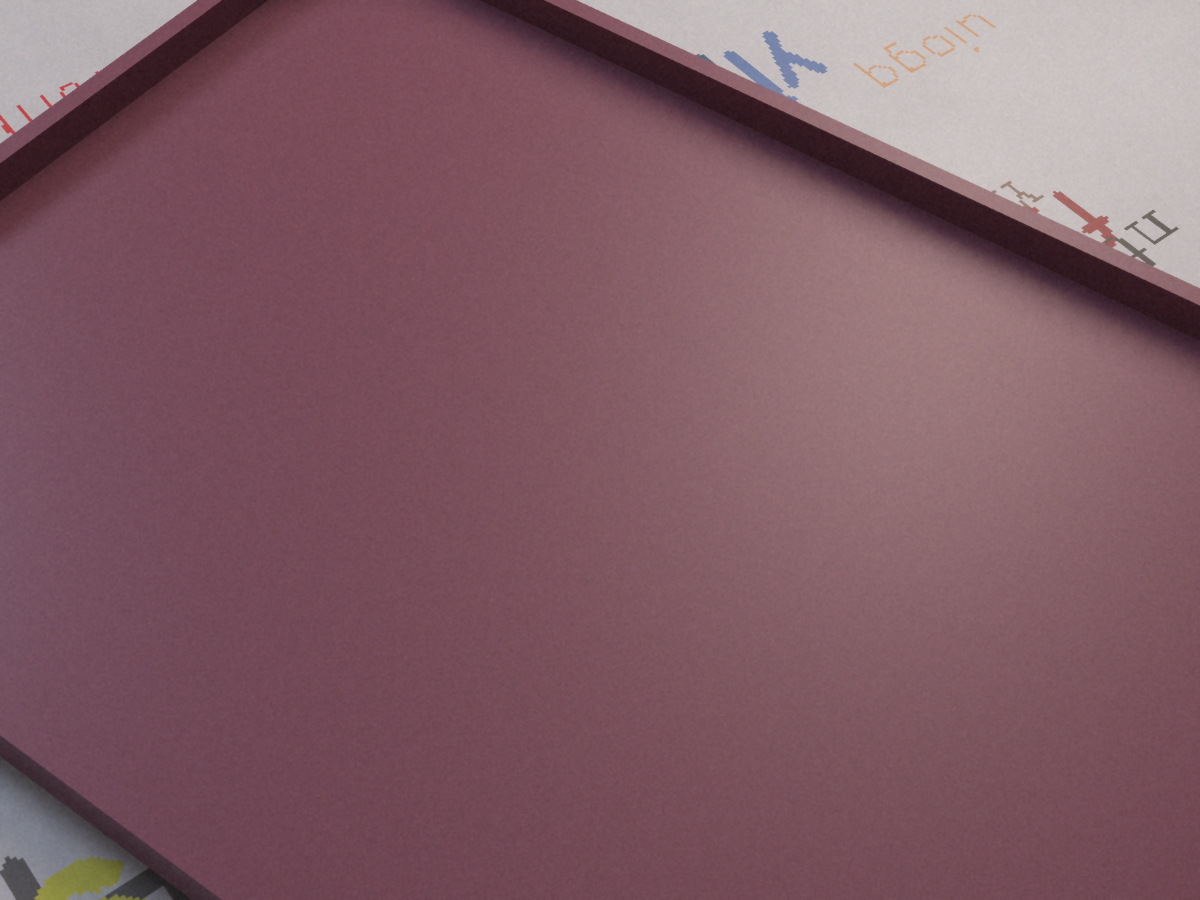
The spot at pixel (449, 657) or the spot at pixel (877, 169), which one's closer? spot at pixel (449, 657)
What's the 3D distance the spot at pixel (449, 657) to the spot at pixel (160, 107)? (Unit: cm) 13.3
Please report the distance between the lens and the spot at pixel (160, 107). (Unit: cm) 31.8
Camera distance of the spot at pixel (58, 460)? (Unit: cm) 26.7
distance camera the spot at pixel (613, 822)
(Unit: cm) 23.2
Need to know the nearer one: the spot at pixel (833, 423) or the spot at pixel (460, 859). spot at pixel (460, 859)
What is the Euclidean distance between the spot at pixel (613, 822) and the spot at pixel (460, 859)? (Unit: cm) 2.1
